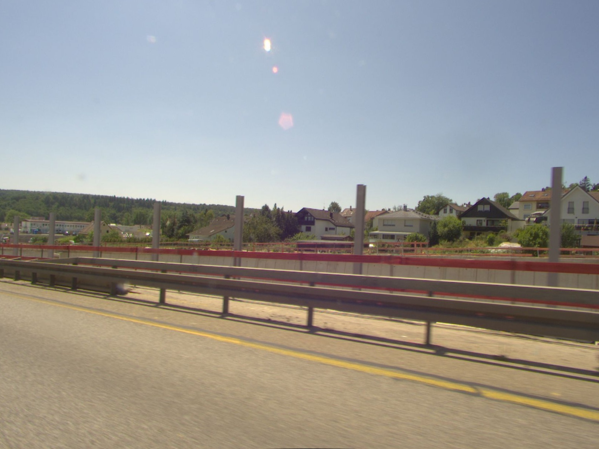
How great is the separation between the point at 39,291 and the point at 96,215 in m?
10.6

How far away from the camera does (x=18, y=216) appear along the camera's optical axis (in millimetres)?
25060

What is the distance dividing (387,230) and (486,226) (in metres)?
19.8

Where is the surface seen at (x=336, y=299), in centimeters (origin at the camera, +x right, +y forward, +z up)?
(355, 3467, -685)

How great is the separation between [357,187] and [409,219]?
68447 mm

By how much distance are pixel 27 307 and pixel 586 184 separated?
86420 millimetres

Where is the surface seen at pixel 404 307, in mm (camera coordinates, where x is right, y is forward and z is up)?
(8959, 31008, -6782)

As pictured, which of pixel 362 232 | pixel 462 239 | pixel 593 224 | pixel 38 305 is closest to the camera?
pixel 38 305

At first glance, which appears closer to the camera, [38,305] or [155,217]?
[38,305]

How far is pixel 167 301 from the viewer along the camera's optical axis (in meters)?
8.55

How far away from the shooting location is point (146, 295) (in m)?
9.46

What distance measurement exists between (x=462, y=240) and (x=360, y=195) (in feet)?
223

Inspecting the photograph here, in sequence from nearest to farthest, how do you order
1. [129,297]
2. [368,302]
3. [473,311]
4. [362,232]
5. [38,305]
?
[38,305], [129,297], [362,232], [473,311], [368,302]

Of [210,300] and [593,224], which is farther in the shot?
[593,224]

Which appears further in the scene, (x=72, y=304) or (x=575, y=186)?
(x=575, y=186)

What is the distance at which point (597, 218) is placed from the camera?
6290 cm

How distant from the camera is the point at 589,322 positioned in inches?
945

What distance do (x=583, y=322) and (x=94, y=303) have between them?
2895cm

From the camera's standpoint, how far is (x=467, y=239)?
2708 inches

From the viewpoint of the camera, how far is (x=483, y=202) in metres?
74.3

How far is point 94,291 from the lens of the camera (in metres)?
9.97

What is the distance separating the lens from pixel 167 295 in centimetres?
929

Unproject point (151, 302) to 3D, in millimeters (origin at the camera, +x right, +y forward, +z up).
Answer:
(-3341, 8359, -1695)
